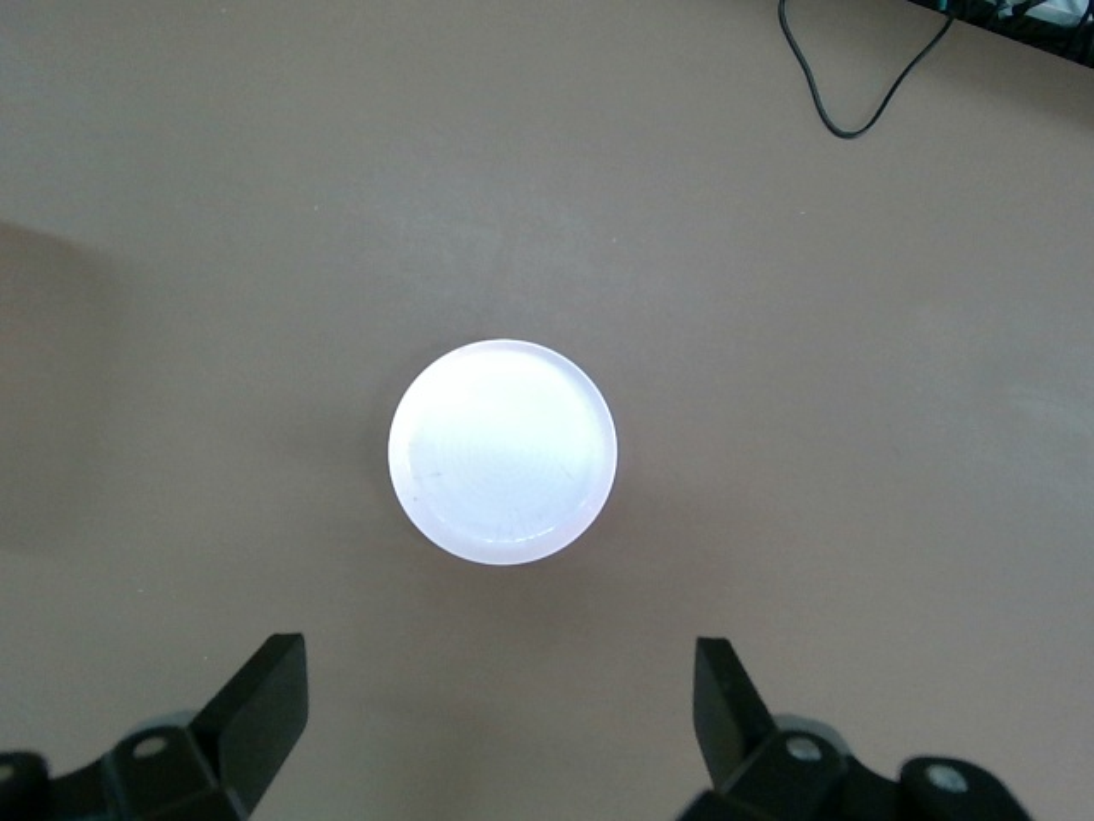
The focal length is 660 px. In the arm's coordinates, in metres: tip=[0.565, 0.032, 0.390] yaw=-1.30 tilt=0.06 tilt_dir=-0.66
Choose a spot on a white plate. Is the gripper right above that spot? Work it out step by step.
White plate: at (503, 431)
Spot straight below the gripper: (509, 449)
Error right in the image ~ -0.005 m
Error up in the image ~ 0.015 m
Image right, in the arm's axes = (cos(yaw), sin(yaw)) = (cos(-1.30), sin(-1.30)) = (0.267, -0.964)
Image up, in the arm's axes = (-sin(yaw), cos(yaw)) = (0.964, 0.267)
Move = error right * image right + error up * image up = -0.005 * (0.267, -0.964) + 0.015 * (0.964, 0.267) = (0.013, 0.009) m
Target = tip + move = (0.565, 0.032) + (0.013, 0.009) = (0.578, 0.041) m
Distance to move = sqrt(0.013**2 + 0.009**2) = 0.016 m
Lined up (within 0.02 m)? 0.016 < 0.02, so yes
